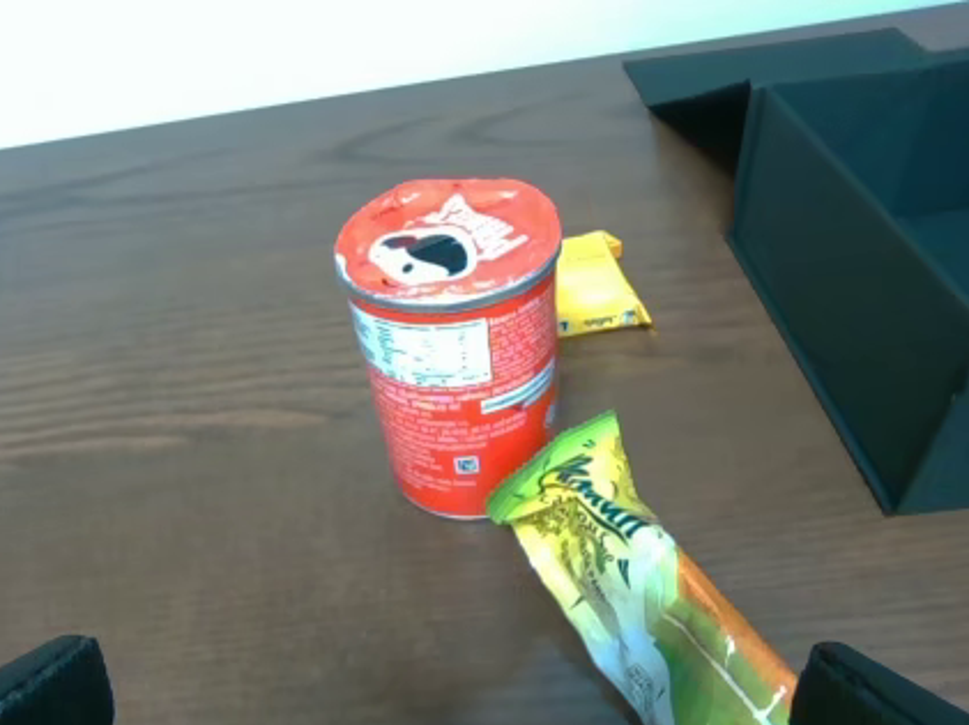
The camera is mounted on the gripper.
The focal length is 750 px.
**Would a stick that only spans the distance from the camera to the Apollo cake packet at 703,677 be long enough to touch the yellow packet at 601,307 from the camera?**
No

**Hit the Apollo cake packet at 703,677 sideways toward the nearest side edge of the frame. Which way is that, left or right?**
Right

